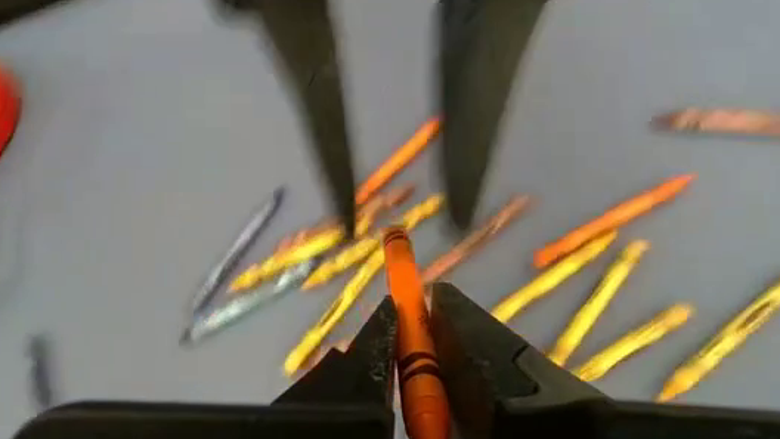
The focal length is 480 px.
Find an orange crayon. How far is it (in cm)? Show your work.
Pixel: (637, 206)
Opposite edges: (534, 261), (693, 175)
Apparent size = √((693 − 534)² + (261 − 175)²) = 181 px
Actual size ≈ 10.0 cm
Depth = focal length × actual size / apparent size = 480 × 10.0 / 181 = 26.5 cm
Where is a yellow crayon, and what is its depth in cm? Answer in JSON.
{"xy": [572, 263], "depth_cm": 24.6}
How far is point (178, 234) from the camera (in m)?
0.316
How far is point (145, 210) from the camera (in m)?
0.330
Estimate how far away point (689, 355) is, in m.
0.222
